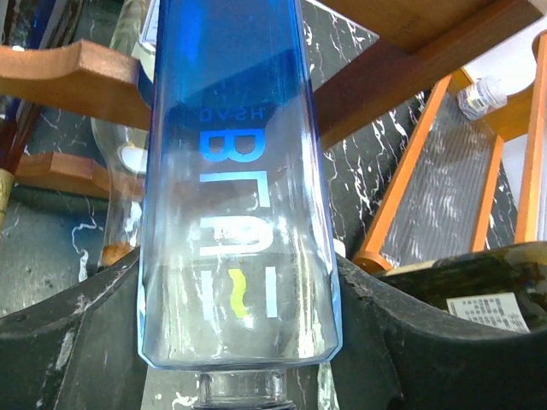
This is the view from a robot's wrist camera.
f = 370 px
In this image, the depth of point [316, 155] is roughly 12cm.
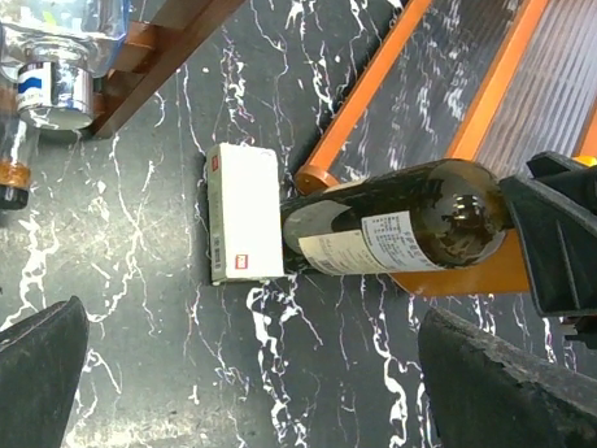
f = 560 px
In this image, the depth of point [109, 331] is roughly 42cm.
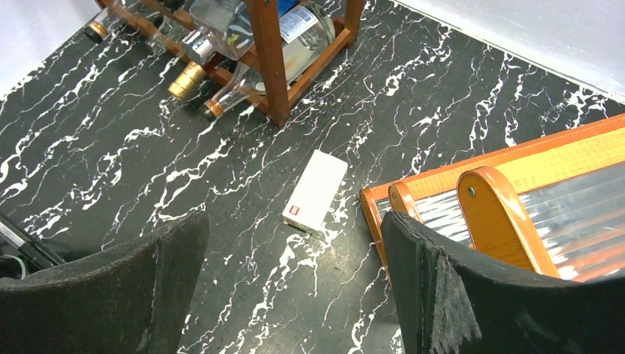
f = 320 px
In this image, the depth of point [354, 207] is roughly 48cm.
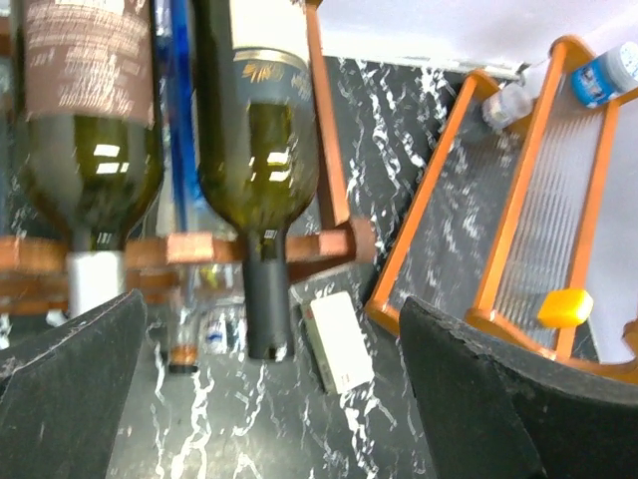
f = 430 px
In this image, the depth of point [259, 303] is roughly 25cm.
